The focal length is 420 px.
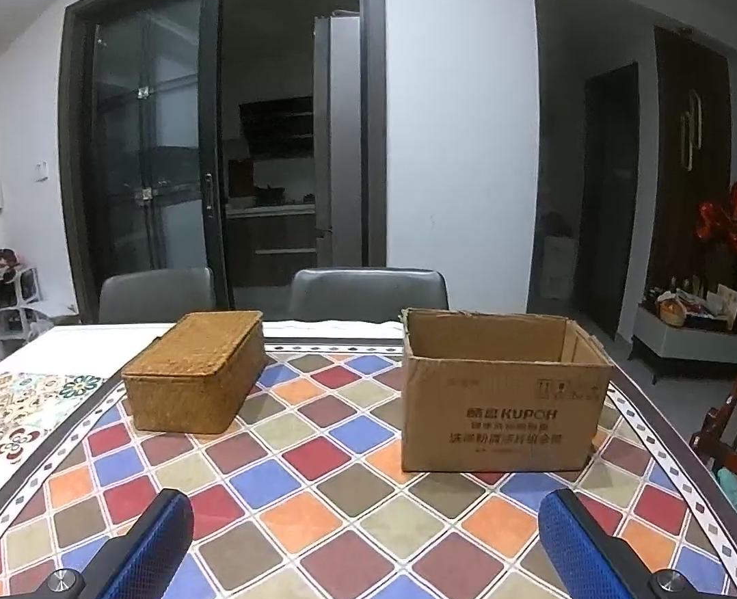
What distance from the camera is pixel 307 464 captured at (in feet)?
1.54

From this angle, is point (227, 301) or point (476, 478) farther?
point (227, 301)

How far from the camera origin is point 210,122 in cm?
160.6

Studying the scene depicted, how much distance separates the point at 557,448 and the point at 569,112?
149.43 inches

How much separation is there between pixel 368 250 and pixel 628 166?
2223mm

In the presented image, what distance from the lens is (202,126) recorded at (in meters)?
1.61

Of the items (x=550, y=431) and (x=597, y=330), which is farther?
(x=597, y=330)

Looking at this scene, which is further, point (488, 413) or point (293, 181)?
point (293, 181)

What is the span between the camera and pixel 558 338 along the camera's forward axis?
1.753 feet

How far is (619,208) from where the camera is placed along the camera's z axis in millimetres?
2731

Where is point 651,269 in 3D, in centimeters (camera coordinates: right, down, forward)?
(180.3, -27.3, 225.8)

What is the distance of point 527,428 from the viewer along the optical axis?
421 mm

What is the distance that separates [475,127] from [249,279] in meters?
2.70

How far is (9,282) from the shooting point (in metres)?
1.55

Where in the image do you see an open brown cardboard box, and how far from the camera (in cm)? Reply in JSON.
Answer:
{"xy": [504, 411], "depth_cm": 41.6}

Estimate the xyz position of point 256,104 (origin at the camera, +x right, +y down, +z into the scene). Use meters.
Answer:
(-0.993, -1.808, 3.445)

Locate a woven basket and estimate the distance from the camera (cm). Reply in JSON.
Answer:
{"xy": [198, 380], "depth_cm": 50.1}

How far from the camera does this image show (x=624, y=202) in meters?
2.64

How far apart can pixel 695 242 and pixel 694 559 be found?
2678 millimetres

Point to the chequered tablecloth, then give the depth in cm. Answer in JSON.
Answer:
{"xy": [344, 565], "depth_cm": 32.6}
